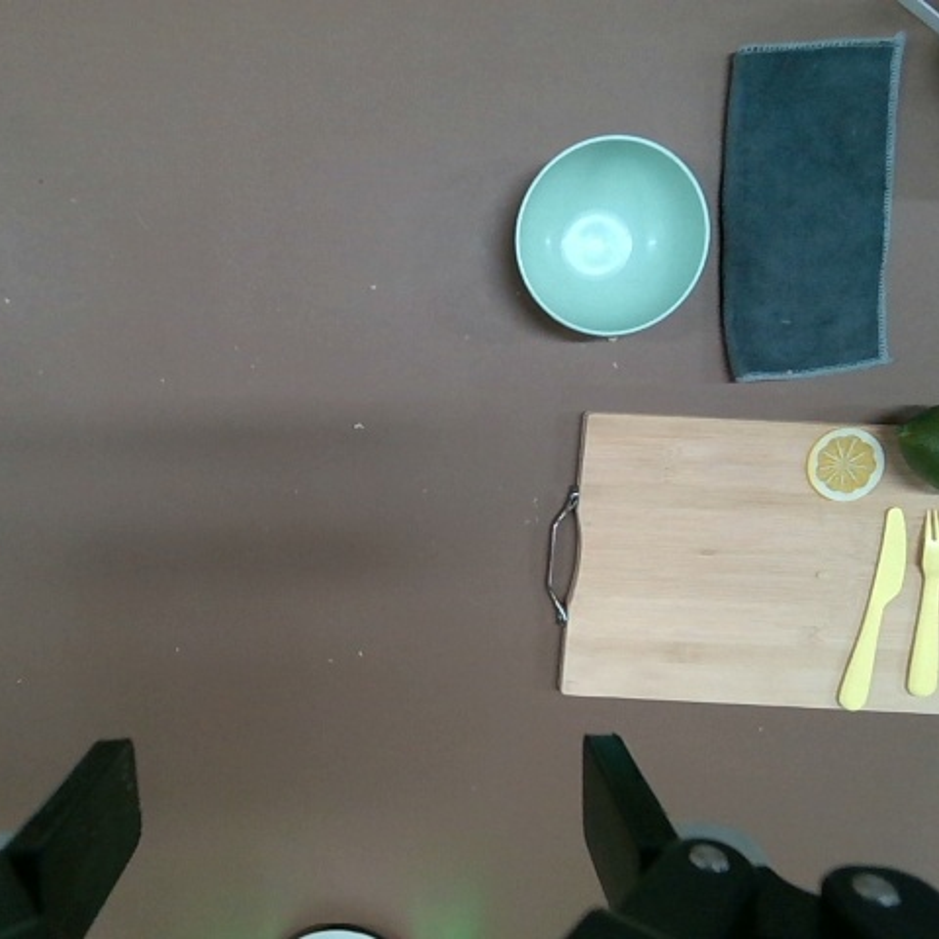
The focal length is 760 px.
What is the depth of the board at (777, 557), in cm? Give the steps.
Actual size ≈ 23.6 cm
Edges: (770, 705), (785, 423)
Apparent size = √((785 - 770)² + (705 - 423)²) = 282 px
Depth = focal length · actual size / apparent size = 760 · 23.6 / 282 = 63.6 cm
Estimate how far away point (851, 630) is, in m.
0.61
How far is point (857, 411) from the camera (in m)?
0.59
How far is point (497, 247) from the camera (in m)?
0.57
